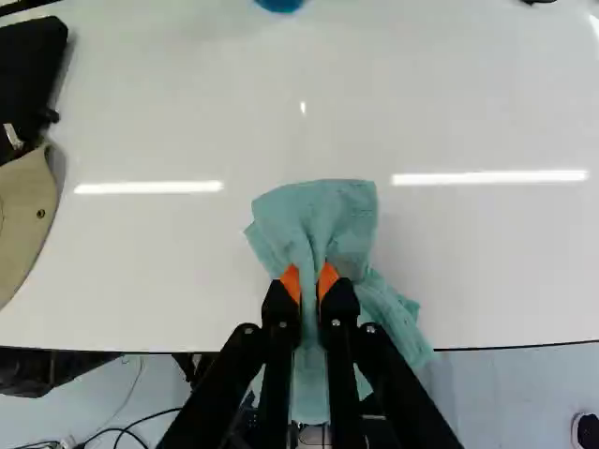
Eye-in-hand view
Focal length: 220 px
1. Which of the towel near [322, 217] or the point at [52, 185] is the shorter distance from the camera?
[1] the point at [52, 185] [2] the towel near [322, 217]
2
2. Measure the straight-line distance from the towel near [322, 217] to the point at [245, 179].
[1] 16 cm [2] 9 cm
1
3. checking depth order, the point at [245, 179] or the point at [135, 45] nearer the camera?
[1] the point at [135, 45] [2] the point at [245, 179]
2
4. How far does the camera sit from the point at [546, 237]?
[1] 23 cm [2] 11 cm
1
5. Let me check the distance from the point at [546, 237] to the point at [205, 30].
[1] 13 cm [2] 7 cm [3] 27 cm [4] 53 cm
4
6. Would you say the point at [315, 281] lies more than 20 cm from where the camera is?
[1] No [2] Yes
1
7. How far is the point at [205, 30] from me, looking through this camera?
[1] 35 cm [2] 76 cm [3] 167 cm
1
